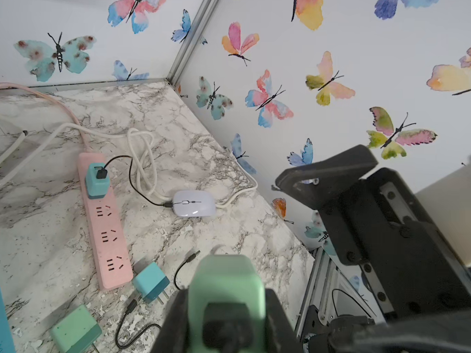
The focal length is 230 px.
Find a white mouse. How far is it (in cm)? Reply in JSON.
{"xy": [192, 202], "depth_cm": 51.3}
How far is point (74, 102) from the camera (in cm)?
51.1
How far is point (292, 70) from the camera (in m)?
0.635
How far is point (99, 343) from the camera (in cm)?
31.6
